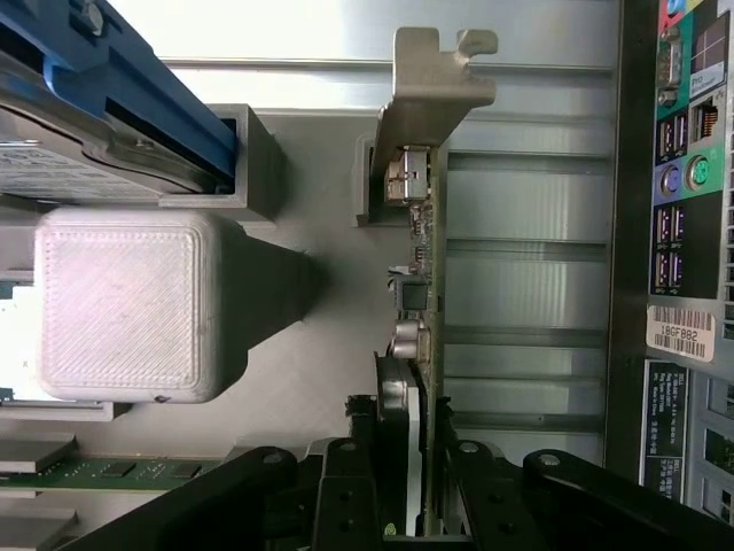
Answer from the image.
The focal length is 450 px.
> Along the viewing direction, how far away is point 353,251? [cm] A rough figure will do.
20 centimetres.
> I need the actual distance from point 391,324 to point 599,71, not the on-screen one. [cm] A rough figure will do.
15 centimetres.
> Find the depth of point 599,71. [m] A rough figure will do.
0.20 metres.
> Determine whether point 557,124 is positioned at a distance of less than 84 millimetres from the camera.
No.
